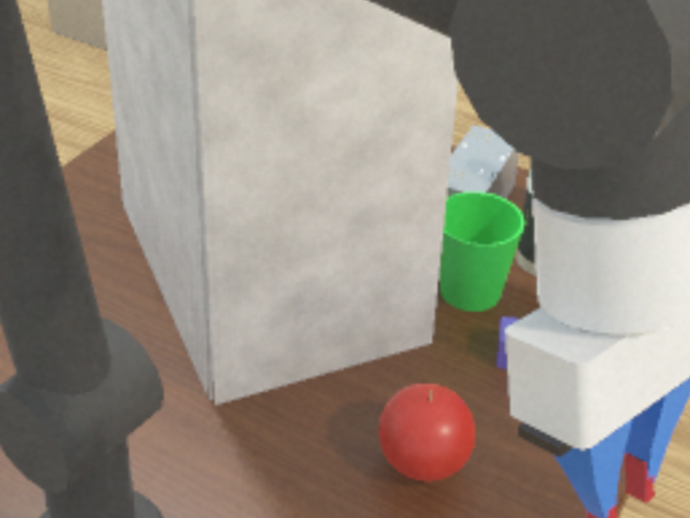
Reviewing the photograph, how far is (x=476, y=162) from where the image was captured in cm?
125.8

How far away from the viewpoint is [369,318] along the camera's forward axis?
106.8cm

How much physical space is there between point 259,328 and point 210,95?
25.8cm

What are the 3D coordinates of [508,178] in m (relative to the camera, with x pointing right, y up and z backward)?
(0.192, 0.096, -1.302)

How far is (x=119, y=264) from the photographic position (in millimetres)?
1207

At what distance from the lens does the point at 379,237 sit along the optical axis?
1009 millimetres

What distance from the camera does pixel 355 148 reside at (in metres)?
0.934

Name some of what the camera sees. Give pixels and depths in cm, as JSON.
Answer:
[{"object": "cup", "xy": [468, 264], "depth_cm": 111.6}]

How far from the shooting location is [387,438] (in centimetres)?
96.3

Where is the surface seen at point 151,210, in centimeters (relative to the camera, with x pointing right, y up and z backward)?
(-19.8, 5.0, -112.2)

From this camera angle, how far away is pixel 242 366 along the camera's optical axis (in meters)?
1.037

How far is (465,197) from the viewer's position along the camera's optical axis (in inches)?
45.77
